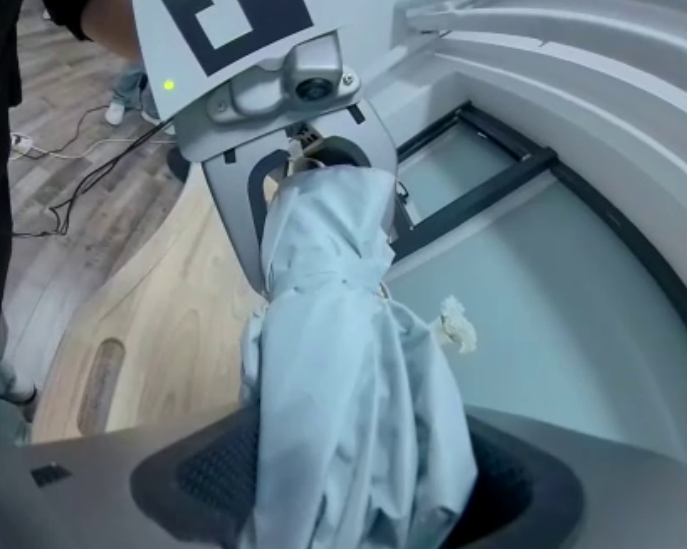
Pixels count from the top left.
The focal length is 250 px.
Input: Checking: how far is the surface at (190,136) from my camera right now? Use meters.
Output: 0.110 m or so.
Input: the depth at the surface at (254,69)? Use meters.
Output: I'd say 0.099 m.
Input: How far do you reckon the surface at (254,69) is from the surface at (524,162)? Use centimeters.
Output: Around 145.4 cm, point to point.
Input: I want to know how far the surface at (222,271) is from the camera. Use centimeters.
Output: Its depth is about 46.4 cm.
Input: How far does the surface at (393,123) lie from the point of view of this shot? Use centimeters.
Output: About 172.0 cm from the camera.
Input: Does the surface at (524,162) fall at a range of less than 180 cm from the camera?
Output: yes
